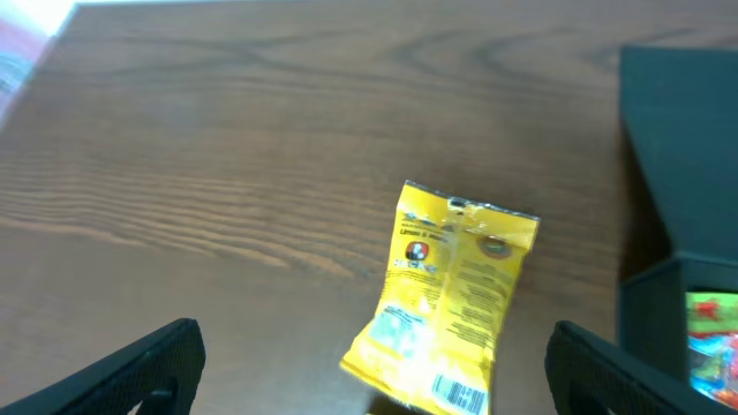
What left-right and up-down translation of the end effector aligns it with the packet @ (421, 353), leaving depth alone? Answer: 34 millimeters to the right, 131 millimeters down
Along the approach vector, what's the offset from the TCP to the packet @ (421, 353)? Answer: 116 millimeters
